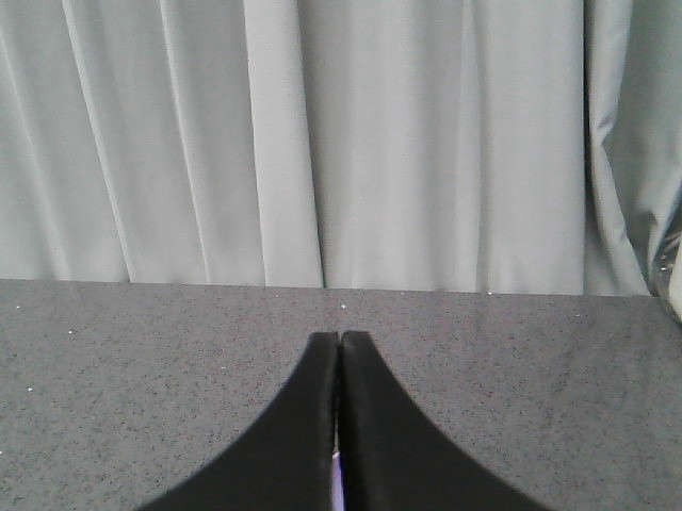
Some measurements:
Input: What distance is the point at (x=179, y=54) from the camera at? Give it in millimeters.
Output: 684
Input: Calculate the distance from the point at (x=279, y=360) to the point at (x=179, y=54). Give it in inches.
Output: 16
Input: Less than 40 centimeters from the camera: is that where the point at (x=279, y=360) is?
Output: Nope.
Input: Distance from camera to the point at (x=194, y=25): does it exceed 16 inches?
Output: Yep.
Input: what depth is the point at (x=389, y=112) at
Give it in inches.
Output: 28
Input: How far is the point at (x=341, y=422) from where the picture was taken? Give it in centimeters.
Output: 10
